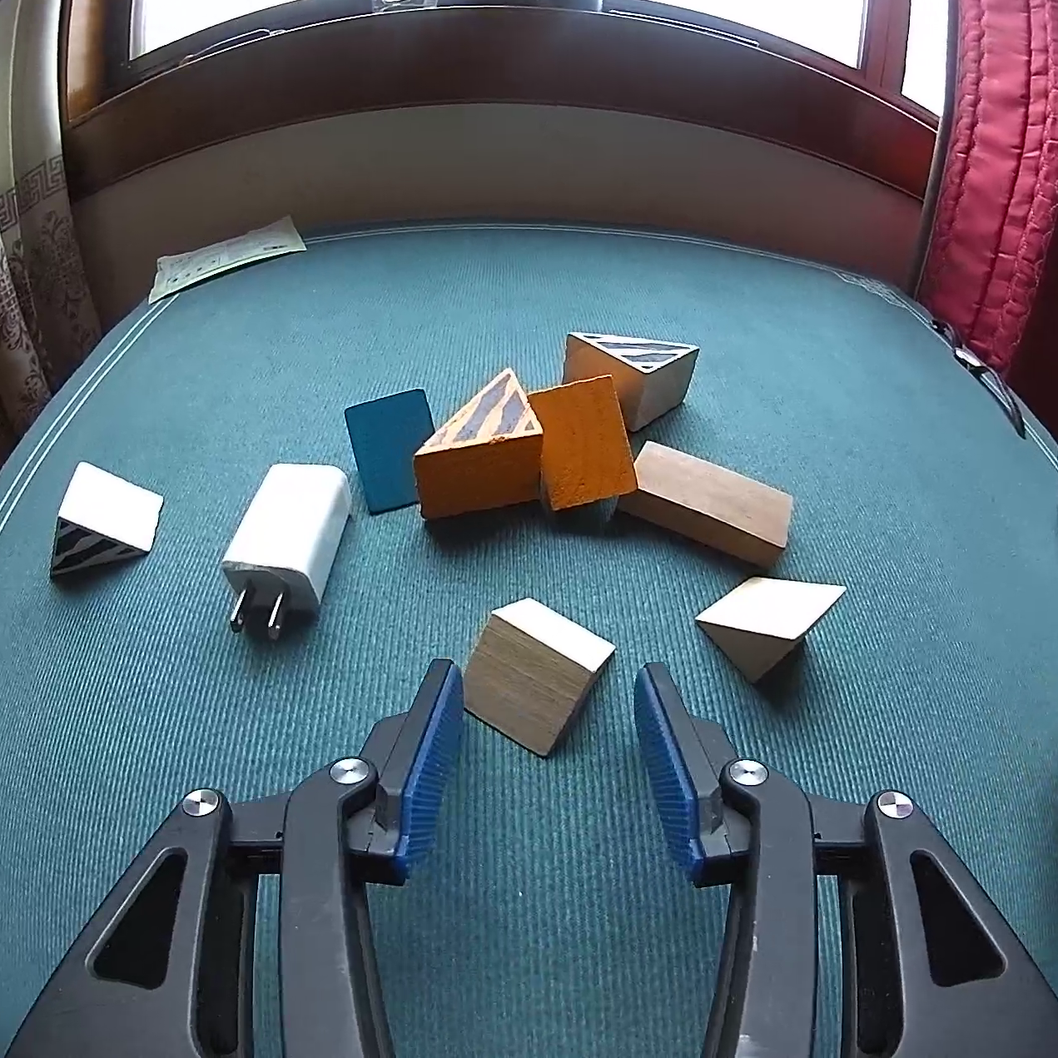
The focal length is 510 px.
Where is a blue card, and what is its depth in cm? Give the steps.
Location: (390, 447)
Endpoints: (383, 397), (409, 506)
Size in pixels = √((409 - 383)² + (506 - 397)²) = 112 px
Physical size ≈ 4.0 cm
Distance from the camera = focal length · physical size / size in pixels = 510 · 4.0 / 112 = 18.2 cm
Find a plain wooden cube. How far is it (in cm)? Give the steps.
Location: (536, 676)
Endpoints: (494, 728), (562, 616)
Size in pixels = √((562 - 494)² + (728 - 616)²) = 131 px
Physical size ≈ 3.4 cm
Distance from the camera = focal length · physical size / size in pixels = 510 · 3.4 / 131 = 13.2 cm
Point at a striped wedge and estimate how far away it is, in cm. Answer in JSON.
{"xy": [632, 372], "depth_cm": 19.0}
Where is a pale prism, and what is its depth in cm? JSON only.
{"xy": [769, 622], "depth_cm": 13.3}
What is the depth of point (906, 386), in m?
0.28
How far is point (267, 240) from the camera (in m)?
0.36
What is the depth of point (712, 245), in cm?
41.2
